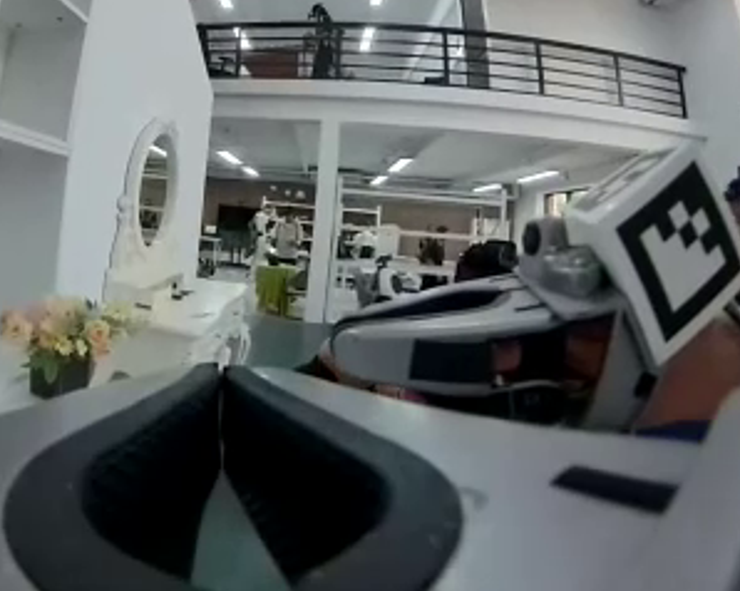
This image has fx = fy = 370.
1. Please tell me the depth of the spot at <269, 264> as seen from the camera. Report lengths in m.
~5.936 m
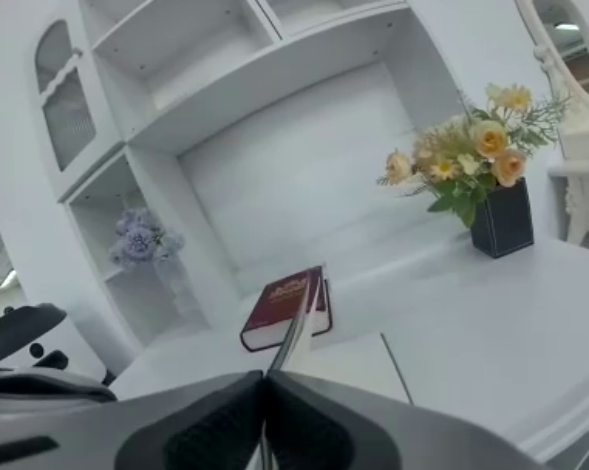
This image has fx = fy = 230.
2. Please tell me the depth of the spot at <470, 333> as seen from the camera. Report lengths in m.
~0.240 m
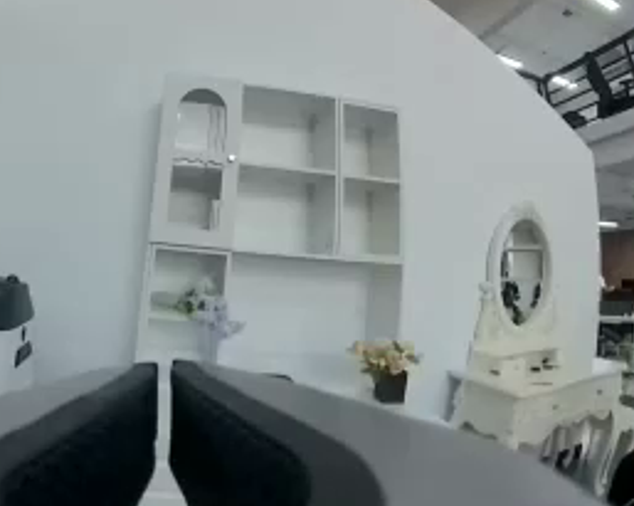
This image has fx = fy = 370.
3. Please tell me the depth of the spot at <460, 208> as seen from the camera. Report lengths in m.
~2.063 m
